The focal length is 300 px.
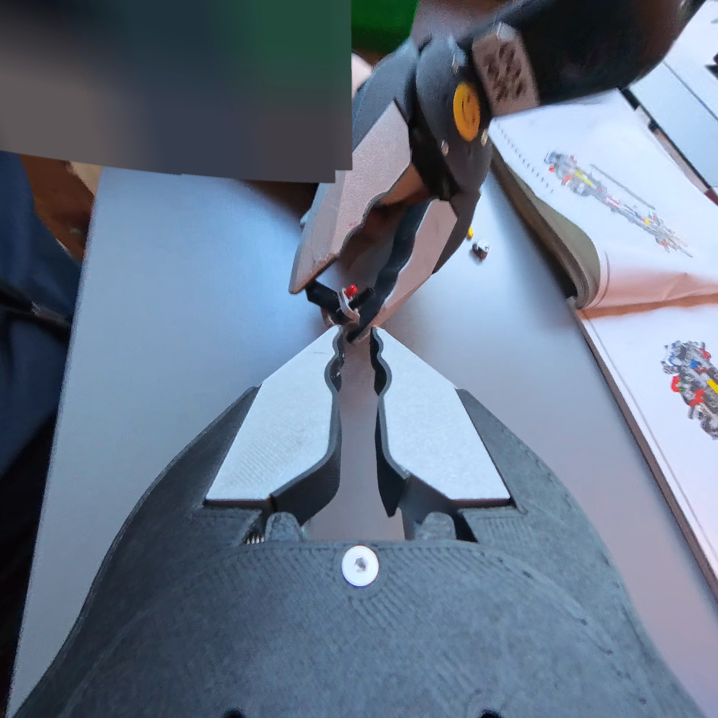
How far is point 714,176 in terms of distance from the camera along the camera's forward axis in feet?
1.096

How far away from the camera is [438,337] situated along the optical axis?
0.226 meters

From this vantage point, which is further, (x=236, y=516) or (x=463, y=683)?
(x=236, y=516)

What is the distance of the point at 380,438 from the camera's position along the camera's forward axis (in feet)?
0.262

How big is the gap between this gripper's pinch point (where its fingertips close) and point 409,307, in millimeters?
94

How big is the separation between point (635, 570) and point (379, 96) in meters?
0.290

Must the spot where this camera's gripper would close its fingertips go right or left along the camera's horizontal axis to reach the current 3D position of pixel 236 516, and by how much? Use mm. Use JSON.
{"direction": "left", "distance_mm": 24}

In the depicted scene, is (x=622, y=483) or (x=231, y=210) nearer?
(x=622, y=483)

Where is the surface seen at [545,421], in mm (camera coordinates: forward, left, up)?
(208, -128, -43)

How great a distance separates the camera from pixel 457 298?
0.241 meters

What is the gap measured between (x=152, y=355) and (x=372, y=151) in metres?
0.182

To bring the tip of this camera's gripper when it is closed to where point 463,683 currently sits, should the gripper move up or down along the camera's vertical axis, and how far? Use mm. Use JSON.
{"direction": "down", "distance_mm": 56}

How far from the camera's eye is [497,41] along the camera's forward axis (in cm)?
14.8

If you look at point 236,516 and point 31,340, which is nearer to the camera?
point 236,516

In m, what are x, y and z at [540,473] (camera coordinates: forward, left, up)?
(0.070, -0.042, -0.027)

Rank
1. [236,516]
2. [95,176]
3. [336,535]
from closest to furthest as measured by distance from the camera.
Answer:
[236,516] → [336,535] → [95,176]

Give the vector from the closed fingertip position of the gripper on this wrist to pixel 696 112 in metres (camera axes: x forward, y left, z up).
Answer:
(0.231, -0.430, 0.300)

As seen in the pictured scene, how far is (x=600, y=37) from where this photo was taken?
11.9 centimetres

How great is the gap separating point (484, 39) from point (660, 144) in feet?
1.168

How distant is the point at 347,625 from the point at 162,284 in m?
0.246

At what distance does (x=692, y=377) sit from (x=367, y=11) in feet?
1.542

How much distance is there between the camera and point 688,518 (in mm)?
185

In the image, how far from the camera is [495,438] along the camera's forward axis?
0.079m

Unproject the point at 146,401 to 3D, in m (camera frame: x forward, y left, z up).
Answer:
(0.189, 0.134, -0.027)

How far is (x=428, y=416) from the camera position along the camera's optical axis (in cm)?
8.5

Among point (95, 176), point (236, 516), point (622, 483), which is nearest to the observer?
point (236, 516)

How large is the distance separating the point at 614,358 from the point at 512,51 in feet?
0.677
